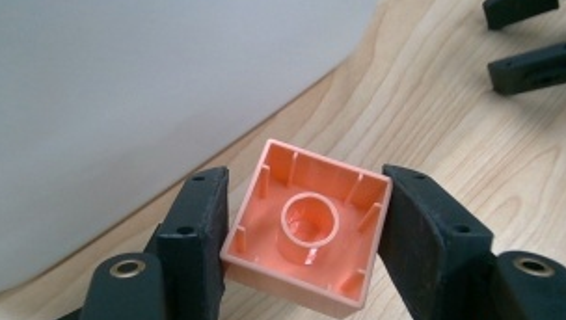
Now determine: pixel column 295, row 121 or pixel column 38, row 106, which is farther from the camera? Probably pixel column 295, row 121.
the depth at pixel column 49, row 237? Report lengths in centimetres. Estimated at 13.7 centimetres.
Not the pixel distance, the real one: how far is pixel column 149, row 32 from pixel column 501, row 173? Report lengths in centimetres. Around 19.5 centimetres.
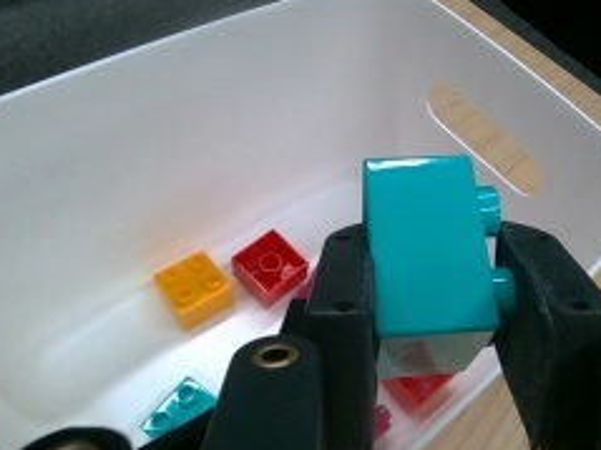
Now determine: pixel column 89, row 51 or pixel column 330, row 209, which is farther from the camera? Probably pixel column 89, row 51.
the depth at pixel column 11, row 272? Report lengths in centimetres. Estimated at 25.9 centimetres.
Not the pixel distance, the real one: how far is pixel column 217, row 16 from pixel column 330, row 209? Report lengths in centimetres. Around 128.8 centimetres.
